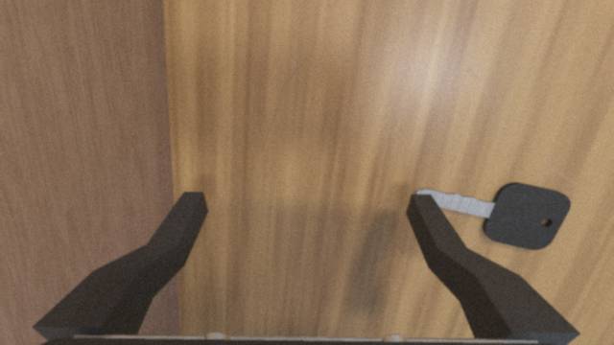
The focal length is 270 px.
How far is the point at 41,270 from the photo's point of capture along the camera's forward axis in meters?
0.248

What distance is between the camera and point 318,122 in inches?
4.66

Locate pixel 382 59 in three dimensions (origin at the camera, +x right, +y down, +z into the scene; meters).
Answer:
(0.030, -0.045, 0.107)

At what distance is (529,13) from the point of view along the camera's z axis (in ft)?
0.315

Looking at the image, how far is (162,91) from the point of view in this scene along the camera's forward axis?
0.372m

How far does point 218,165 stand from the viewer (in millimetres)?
132

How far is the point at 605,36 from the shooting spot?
95mm

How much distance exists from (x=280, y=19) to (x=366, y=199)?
8.5 cm

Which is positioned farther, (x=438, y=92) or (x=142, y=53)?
(x=142, y=53)

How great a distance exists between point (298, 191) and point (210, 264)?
68mm

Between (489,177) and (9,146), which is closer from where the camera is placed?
(489,177)

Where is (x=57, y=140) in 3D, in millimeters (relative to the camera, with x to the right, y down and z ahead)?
(-225, -29, 245)

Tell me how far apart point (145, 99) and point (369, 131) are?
33.2 cm

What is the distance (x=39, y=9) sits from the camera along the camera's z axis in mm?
217

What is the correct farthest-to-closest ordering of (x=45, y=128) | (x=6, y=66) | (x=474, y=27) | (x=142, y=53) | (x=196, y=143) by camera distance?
(x=142, y=53), (x=45, y=128), (x=6, y=66), (x=196, y=143), (x=474, y=27)

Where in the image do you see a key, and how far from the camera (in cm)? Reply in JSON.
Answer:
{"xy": [513, 213], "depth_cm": 11.4}

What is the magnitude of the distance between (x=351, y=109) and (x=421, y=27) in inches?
1.54

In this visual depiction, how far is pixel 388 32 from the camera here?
10.4 cm
